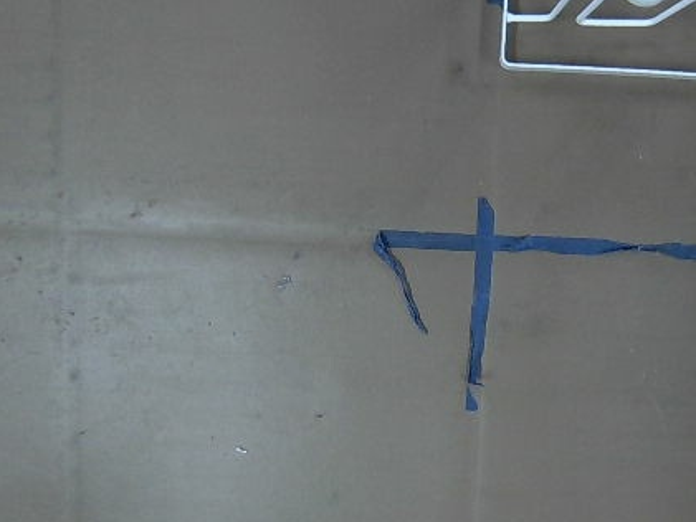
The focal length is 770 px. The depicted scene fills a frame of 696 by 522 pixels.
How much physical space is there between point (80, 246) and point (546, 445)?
30.4 cm

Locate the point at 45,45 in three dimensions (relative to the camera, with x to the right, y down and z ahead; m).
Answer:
(-0.174, -0.125, 0.466)

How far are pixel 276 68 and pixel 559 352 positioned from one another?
23.5 centimetres

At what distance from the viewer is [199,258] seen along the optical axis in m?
0.47

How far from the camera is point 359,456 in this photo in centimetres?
47.0

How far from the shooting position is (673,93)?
0.43 metres

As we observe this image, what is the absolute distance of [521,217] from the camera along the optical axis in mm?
444

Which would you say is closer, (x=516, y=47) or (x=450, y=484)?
(x=516, y=47)

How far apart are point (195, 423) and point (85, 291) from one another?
4.09 inches

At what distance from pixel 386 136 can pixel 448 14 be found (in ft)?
0.25

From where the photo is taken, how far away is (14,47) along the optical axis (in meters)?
0.47

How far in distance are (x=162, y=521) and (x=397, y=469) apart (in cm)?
15.1

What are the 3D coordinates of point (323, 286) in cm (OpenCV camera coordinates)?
(-1.5, 1.5, 46.2)

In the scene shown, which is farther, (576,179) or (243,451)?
(243,451)

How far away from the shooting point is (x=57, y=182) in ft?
1.55

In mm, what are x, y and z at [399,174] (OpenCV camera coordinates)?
(30, -51, 450)

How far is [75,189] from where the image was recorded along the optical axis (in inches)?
18.63

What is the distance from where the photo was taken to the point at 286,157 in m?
0.46

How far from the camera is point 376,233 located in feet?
1.49

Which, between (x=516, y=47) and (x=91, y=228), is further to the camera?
(x=91, y=228)

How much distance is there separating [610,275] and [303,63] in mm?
217
